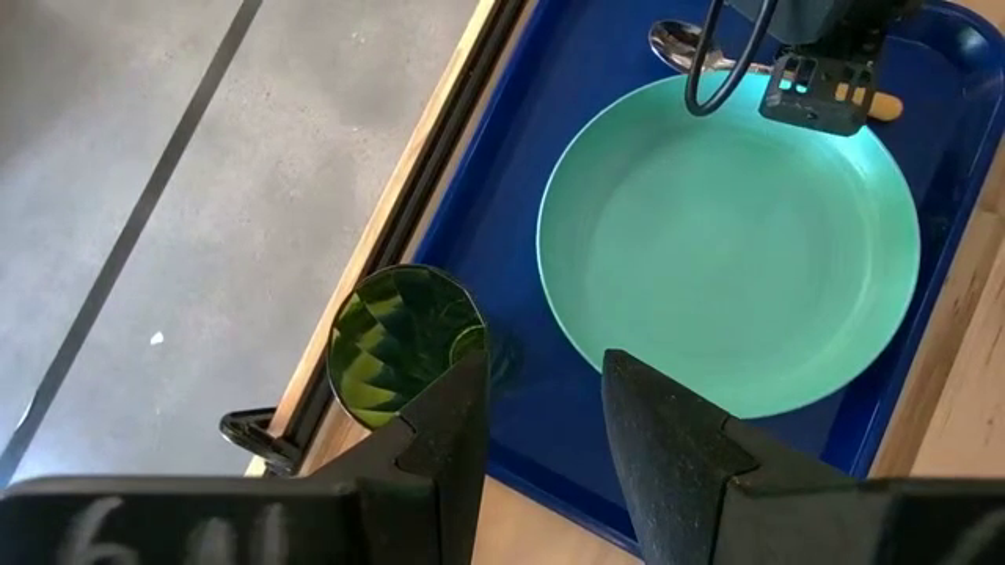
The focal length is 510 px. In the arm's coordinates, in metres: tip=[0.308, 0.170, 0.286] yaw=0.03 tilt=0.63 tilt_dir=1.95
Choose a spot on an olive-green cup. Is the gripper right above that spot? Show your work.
Olive-green cup: at (394, 346)
Spot straight below the gripper: (616, 398)
Gap right in the picture ≈ -0.131 m
Gap up in the picture ≈ 0.033 m
Picture right, in the arm's axes = (cos(yaw), sin(yaw)) = (cos(0.03), sin(0.03)) = (1.000, 0.030)
Picture up, in the arm's axes = (-sin(yaw), cos(yaw)) = (-0.030, 1.000)
Move = gap right · picture right + gap up · picture up = -0.131 · (1.000, 0.030) + 0.033 · (-0.030, 1.000) = (-0.132, 0.029) m
Target = tip + move = (0.308, 0.170) + (-0.132, 0.029) = (0.176, 0.199) m
Length of the move = √((-0.132)² + 0.029²) = 0.135 m
Lined up (within 0.02 m)? 0.135 ≥ 0.02, so no
